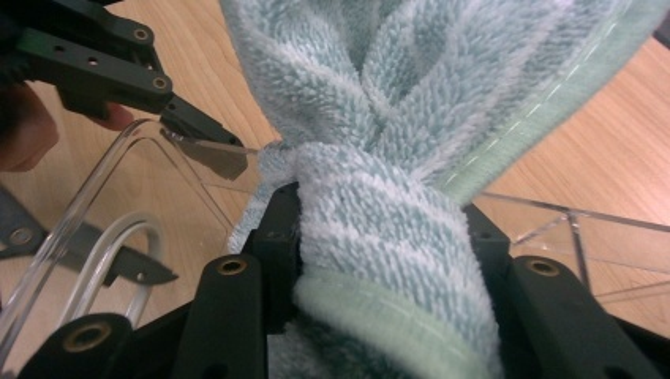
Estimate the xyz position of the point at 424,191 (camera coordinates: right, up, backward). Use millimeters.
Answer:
(19, -1, -71)

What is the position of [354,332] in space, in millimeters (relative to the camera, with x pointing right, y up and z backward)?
(4, -27, -64)

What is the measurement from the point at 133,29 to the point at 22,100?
2.49 inches

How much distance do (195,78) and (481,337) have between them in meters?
0.312

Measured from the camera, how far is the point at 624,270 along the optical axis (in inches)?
9.54

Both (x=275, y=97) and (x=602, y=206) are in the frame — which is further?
(x=602, y=206)

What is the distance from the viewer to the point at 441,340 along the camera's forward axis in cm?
6.2

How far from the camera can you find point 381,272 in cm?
6.6

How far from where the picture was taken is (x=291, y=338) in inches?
2.99

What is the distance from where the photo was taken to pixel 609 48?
0.199ft

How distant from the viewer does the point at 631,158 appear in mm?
282

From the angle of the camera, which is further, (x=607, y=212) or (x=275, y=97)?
(x=607, y=212)

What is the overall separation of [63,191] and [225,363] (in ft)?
0.929

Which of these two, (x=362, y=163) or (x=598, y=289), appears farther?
(x=598, y=289)

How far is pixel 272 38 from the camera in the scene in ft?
0.231

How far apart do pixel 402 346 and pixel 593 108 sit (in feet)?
1.118

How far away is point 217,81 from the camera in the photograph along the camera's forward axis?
0.998 ft
